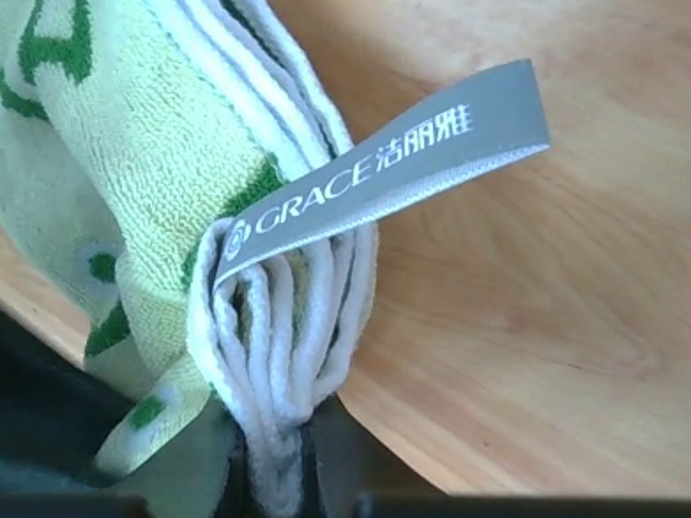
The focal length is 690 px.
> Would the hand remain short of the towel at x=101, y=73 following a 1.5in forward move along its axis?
yep
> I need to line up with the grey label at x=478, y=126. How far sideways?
right by 1.0in
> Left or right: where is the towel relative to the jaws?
left
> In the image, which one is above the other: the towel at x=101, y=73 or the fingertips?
the towel at x=101, y=73
